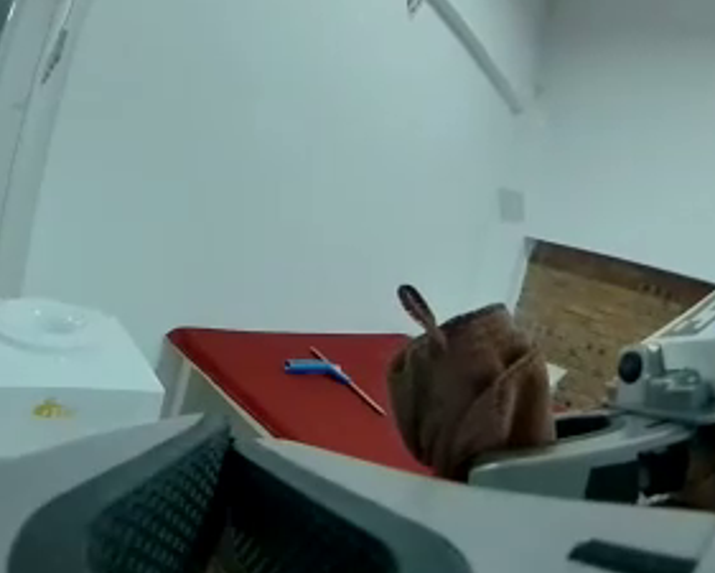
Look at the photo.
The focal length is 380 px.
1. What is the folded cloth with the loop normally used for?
Wiping or drying things.
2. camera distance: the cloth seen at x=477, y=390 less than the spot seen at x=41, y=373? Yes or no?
yes
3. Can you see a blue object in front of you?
Yes, there is one.
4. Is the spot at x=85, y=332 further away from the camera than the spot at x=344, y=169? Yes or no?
no
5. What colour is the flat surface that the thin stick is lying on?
The surface under the stick is red.
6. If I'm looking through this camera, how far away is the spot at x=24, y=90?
154.5 cm
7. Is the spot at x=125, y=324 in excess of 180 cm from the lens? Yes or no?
no
